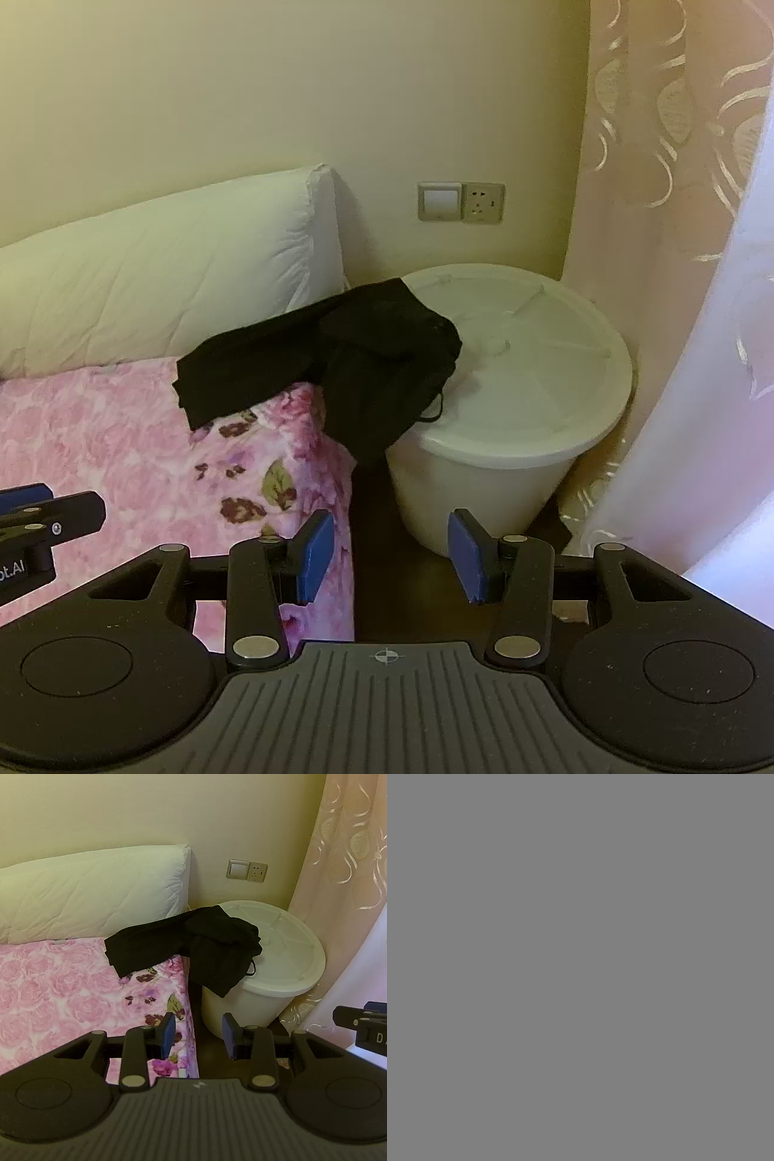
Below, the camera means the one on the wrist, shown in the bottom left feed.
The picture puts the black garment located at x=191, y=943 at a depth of 72 cm.
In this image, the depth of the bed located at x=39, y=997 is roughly 57 cm.
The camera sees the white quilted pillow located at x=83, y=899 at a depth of 65 cm.
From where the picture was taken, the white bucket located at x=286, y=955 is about 74 cm away.
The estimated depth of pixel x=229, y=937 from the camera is 67 cm.
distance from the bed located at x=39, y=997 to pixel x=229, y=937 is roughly 63 cm
